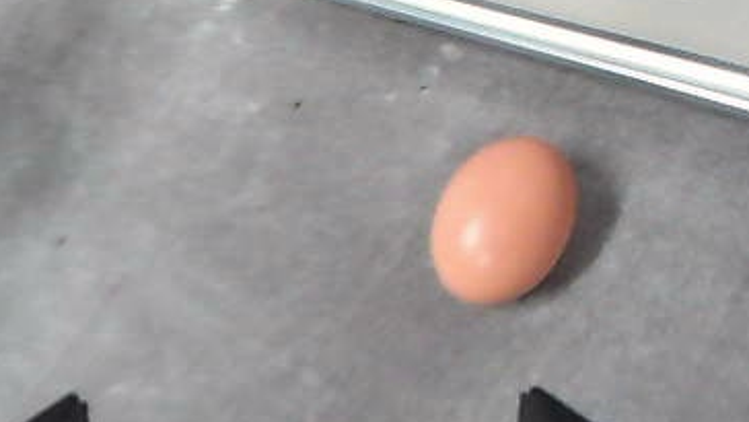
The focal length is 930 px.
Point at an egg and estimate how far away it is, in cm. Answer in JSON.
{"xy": [503, 221], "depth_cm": 29.2}
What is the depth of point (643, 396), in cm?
28.5
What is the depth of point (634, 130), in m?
0.33
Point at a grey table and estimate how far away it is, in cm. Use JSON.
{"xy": [38, 118], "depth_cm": 46.2}
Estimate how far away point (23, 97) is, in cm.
47.5
